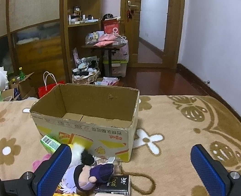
[request] How far does the camera sit from the purple-haired doll at (86, 175)?
a: 11 cm b: 22 cm
[reply] b
[request] How far does the camera sit from the surface at (163, 98)?
a: 26 cm b: 101 cm c: 197 cm d: 51 cm
[reply] d
[request] How far does the camera sit from the surface at (163, 6)?
a: 163 cm b: 50 cm c: 90 cm d: 295 cm
[reply] a
